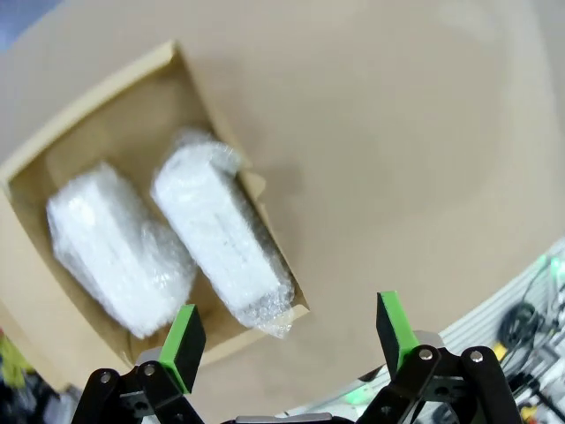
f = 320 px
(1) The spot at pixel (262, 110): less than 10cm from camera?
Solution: nope
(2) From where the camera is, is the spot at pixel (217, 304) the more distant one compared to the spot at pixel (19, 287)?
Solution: yep
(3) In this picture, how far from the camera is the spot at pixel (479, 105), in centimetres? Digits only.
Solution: 33.5
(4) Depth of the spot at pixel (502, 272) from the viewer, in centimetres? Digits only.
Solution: 43.2
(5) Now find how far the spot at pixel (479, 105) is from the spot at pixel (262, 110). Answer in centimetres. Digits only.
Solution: 27.2
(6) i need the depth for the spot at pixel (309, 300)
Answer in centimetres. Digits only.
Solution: 37.5
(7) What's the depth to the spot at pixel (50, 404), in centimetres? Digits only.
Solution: 127.9
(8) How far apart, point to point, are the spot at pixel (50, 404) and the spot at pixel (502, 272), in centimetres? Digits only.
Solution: 217.6
